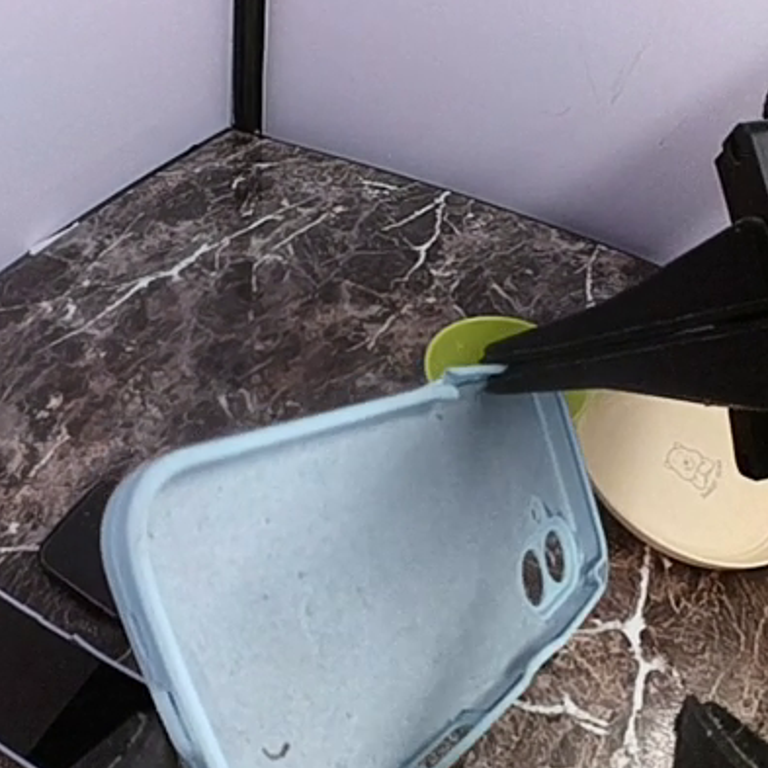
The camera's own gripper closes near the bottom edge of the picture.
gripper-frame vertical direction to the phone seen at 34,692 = Down.
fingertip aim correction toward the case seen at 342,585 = 0.016 meters to the left, 0.005 meters up.
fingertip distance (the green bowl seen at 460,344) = 0.390 meters.
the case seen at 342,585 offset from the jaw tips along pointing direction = 0.035 meters.
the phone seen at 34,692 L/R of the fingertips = Left.
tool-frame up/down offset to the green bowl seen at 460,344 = 0.070 meters down.
